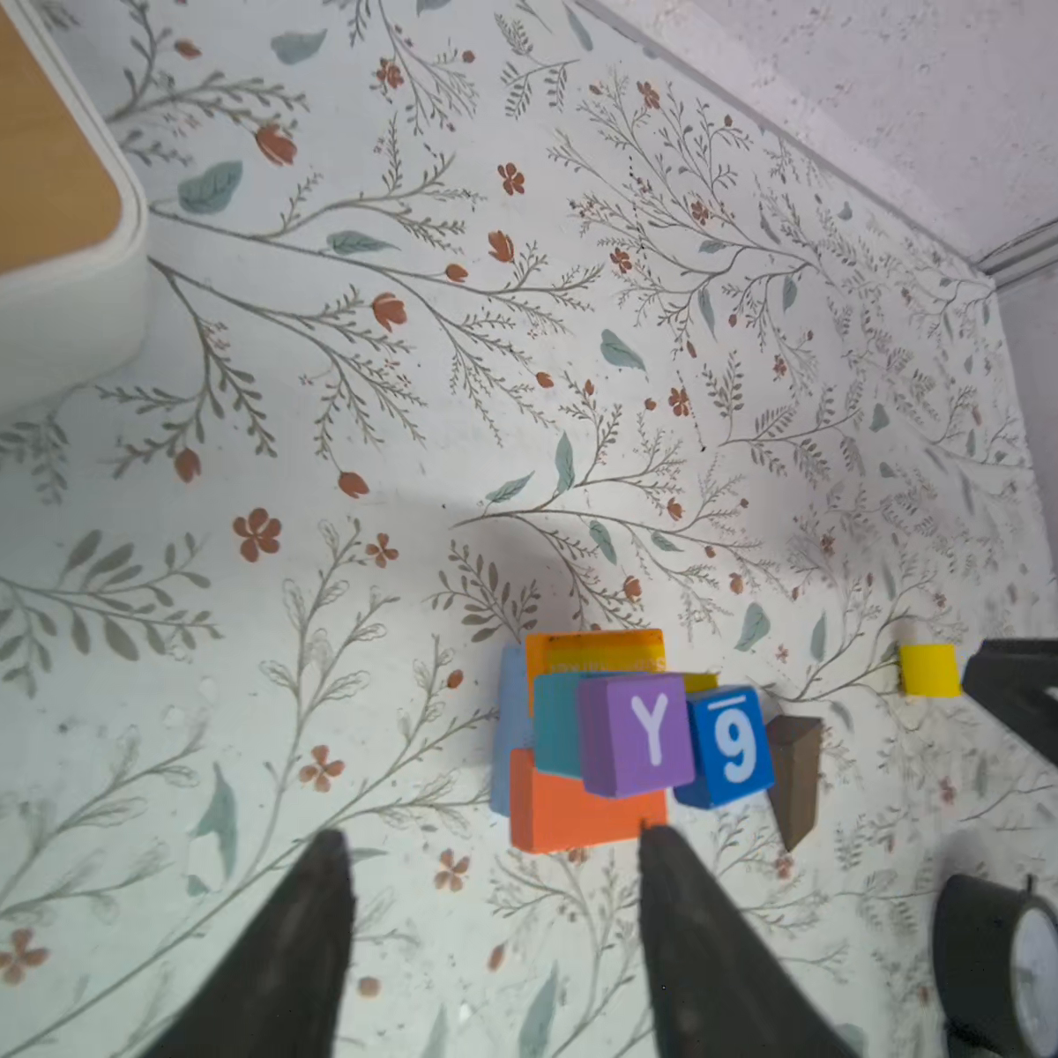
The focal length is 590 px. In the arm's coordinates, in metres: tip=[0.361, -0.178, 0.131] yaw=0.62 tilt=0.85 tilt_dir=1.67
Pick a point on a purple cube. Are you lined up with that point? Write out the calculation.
Purple cube: at (637, 733)
Where the gripper would land if lowered vertically: (310, 768)
Gap right in the image: about 0.069 m
Gap up in the image: about 0.014 m
Image right, in the arm's axes = (cos(yaw), sin(yaw)) = (cos(0.62), sin(0.62)) = (0.814, 0.581)
Image up, in the arm's axes = (-sin(yaw), cos(yaw)) = (-0.581, 0.814)
Move = gap right * image right + gap up * image up = 0.069 * (0.814, 0.581) + 0.014 * (-0.581, 0.814) = (0.048, 0.051) m
New position = tip + move = (0.361, -0.178) + (0.048, 0.051) = (0.409, -0.127) m
Distance to move = sqrt(0.048^2 + 0.051^2) = 0.070 m
Lined up (within 0.02 m)? 0.070 >= 0.02, so no
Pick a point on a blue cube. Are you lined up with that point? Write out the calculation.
Blue cube: at (725, 714)
Where the gripper would land if lowered vertically: (310, 768)
Gap right in the image: about 0.104 m
Gap up in the image: about 0.017 m
Image right, in the arm's axes = (cos(yaw), sin(yaw)) = (cos(0.62), sin(0.62)) = (0.814, 0.581)
Image up, in the arm's axes = (-sin(yaw), cos(yaw)) = (-0.581, 0.814)
Move = gap right * image right + gap up * image up = 0.104 * (0.814, 0.581) + 0.017 * (-0.581, 0.814) = (0.075, 0.074) m
New position = tip + move = (0.361, -0.178) + (0.075, 0.074) = (0.436, -0.104) m
Distance to move = sqrt(0.075^2 + 0.074^2) = 0.105 m
Lined up (within 0.02 m)? 0.105 >= 0.02, so no
